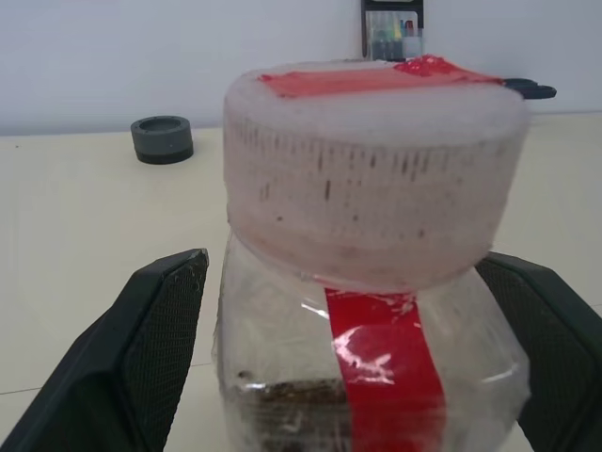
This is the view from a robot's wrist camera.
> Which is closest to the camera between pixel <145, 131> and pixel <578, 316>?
Pixel <578, 316>.
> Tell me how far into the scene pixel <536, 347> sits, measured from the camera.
About 2.7 inches.
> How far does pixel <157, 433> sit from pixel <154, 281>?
About 1.1 inches.
